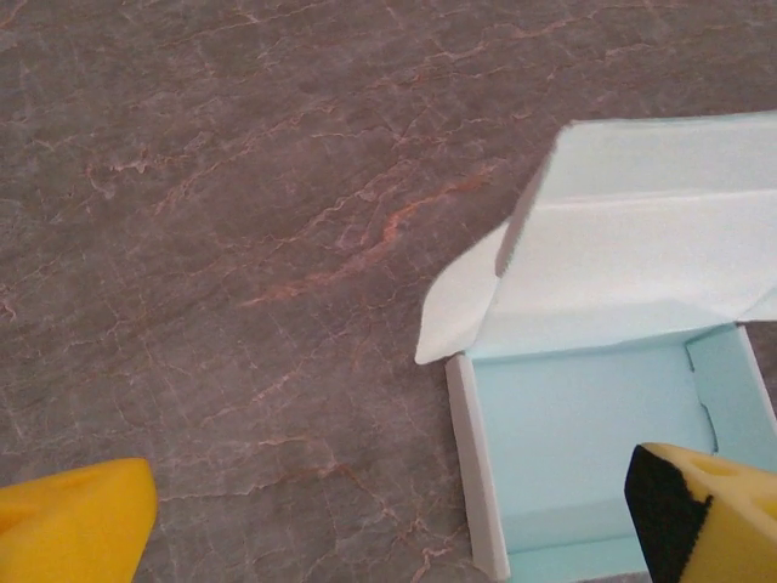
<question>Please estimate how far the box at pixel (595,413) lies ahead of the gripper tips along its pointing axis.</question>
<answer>approximately 14.5 cm</answer>
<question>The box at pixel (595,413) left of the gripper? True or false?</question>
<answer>false</answer>
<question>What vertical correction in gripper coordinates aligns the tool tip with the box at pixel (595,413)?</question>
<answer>down: 10.7 cm</answer>
